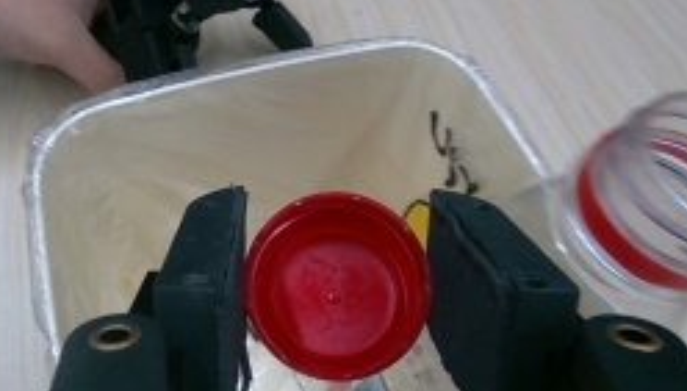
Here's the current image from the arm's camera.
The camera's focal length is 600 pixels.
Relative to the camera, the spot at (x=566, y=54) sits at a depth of 447 millimetres.
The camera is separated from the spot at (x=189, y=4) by 300 millimetres.
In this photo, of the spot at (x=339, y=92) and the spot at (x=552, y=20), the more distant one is the spot at (x=552, y=20).
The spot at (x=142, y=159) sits 217 millimetres from the camera.
